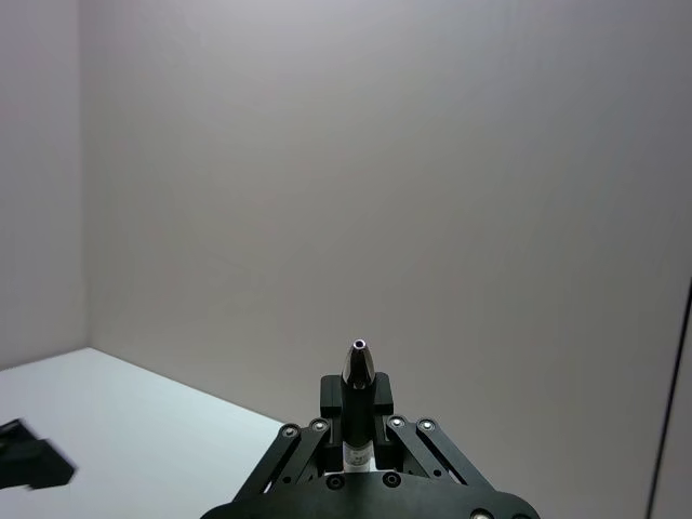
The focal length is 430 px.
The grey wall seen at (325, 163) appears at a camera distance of 56.6 cm.
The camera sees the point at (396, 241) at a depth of 53.5 cm.
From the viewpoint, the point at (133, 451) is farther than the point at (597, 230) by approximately 12.3 cm.
